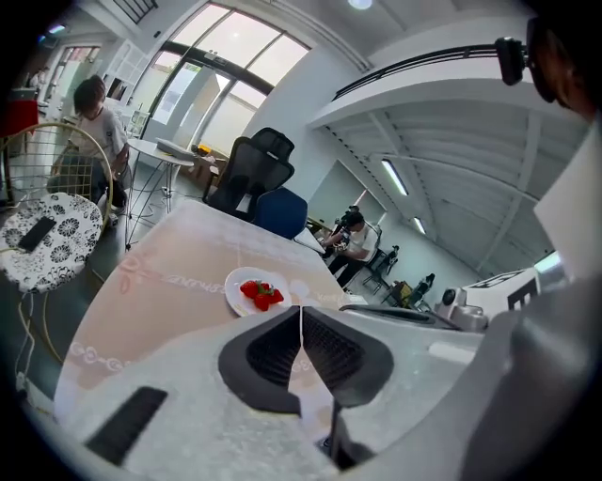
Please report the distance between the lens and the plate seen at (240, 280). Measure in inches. 11.3
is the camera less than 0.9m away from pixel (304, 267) Yes.
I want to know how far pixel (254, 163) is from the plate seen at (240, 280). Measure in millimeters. 941
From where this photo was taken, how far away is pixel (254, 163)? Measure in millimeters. 945
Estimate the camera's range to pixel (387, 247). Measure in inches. 187.1
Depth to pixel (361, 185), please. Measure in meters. 4.341
